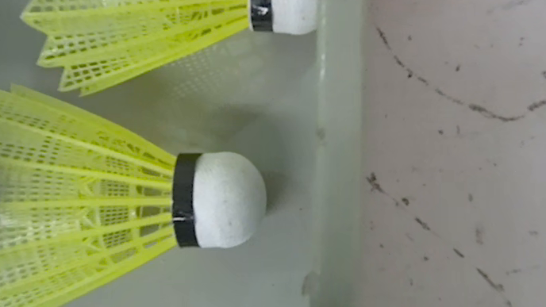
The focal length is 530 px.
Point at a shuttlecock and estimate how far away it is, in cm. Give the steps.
Position in the image: (98, 201)
Edge pixels: (55, 99), (120, 275)
Span in the image = √((120 - 55)² + (275 - 99)²) = 188 px
Real span ≈ 4.9 cm
Depth = focal length · real span / span in the image = 530 · 4.9 / 188 = 13.8 cm
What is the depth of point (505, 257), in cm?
14.3
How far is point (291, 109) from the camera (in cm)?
16.5
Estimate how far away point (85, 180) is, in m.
0.136
